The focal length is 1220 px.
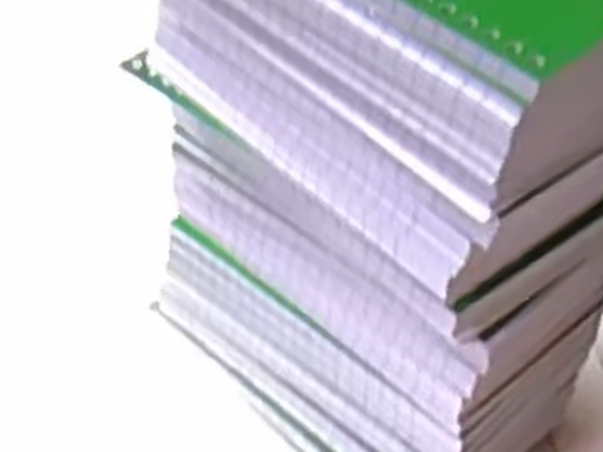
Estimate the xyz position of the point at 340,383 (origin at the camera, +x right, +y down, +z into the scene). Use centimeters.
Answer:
(1.3, 5.1, 39.4)

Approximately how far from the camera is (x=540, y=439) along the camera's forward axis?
42.3cm

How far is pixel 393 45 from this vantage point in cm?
28.4

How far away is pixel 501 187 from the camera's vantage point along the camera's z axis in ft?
0.93

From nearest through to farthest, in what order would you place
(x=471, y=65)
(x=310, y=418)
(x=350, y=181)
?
(x=471, y=65)
(x=350, y=181)
(x=310, y=418)

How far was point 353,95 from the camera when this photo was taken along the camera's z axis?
11.98 inches

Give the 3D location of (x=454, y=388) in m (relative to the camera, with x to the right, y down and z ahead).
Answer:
(0.045, 0.048, 0.358)

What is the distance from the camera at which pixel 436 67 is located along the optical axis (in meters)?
0.28

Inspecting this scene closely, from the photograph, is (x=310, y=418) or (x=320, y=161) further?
(x=310, y=418)

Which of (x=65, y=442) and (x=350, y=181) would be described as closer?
(x=350, y=181)

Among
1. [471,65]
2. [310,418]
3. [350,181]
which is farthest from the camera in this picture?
[310,418]

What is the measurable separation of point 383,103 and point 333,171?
0.138 feet

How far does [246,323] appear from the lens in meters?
0.41

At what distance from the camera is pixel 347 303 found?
37.8cm

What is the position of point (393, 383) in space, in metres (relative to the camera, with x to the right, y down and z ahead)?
(0.028, 0.049, 0.376)

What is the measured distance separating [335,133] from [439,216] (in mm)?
39

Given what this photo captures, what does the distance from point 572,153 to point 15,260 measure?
10.31 inches

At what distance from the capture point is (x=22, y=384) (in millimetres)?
437

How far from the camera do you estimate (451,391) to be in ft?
1.18

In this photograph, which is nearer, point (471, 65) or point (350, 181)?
point (471, 65)

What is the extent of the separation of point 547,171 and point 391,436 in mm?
128

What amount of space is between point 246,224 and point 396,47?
5.02 inches

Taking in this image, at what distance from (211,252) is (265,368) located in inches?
1.70
